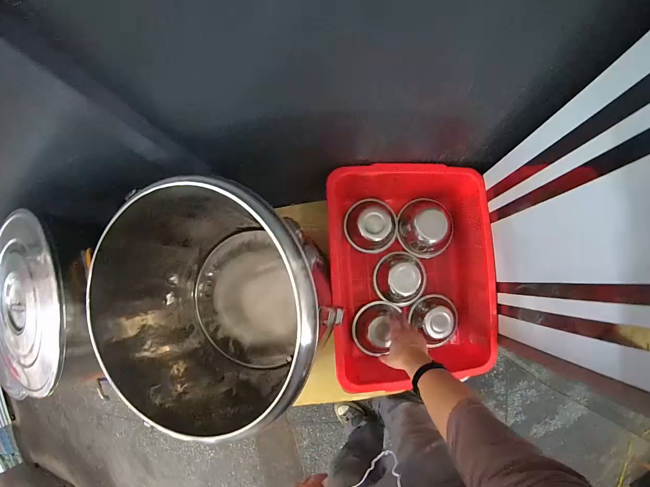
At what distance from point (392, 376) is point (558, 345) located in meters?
0.45

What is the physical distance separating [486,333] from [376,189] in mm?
487

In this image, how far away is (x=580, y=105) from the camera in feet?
1.08

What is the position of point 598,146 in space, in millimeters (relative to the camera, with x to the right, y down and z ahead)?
(373, -141, 304)

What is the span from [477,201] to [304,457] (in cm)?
130.3

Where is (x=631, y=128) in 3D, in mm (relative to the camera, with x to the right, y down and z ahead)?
(367, -148, 231)

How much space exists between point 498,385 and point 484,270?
31.63 inches

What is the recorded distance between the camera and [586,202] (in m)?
0.34

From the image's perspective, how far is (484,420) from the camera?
0.33m

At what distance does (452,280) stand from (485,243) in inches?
6.27

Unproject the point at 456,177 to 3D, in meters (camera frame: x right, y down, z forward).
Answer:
(0.347, -0.180, 0.786)

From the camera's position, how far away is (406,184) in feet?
2.74

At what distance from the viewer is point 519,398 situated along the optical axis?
3.802 feet

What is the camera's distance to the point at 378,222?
82.0cm

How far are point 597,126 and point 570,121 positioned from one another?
70 mm

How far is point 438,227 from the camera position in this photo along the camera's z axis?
0.81 m

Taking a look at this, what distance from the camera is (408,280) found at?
817mm

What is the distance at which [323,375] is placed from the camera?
961 mm
